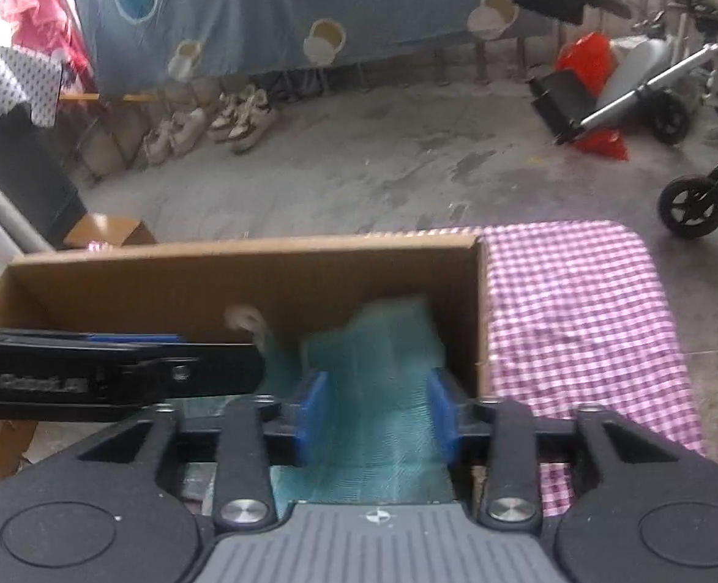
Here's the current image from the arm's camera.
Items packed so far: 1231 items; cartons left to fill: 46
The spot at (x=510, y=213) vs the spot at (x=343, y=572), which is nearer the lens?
Should be the spot at (x=343, y=572).
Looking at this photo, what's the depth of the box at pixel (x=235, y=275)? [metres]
It's 0.234 meters away.
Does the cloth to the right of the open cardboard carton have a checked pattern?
Yes, it is checked
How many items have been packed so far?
So far, 1231 items have been packed.
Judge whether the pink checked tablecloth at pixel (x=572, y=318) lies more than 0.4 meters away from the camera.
no
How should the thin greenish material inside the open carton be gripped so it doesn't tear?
Gently, with a light grip
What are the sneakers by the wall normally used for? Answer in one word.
Walking
